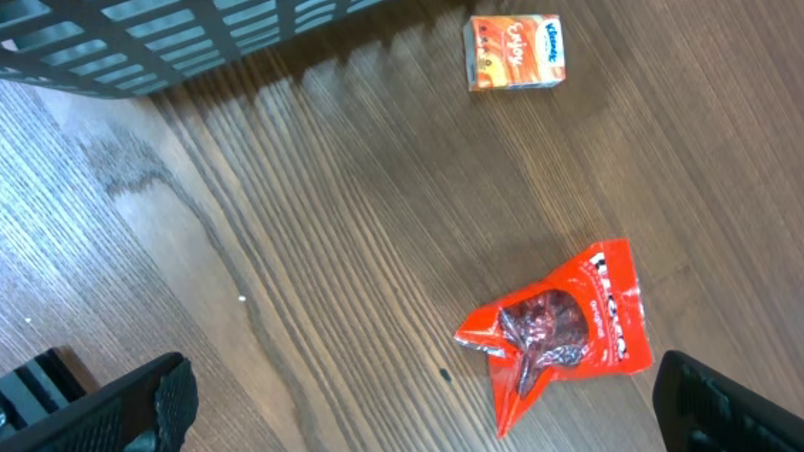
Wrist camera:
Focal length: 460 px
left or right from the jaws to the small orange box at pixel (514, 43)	right
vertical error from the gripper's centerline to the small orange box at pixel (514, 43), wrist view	4 cm up
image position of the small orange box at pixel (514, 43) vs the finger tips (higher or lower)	higher
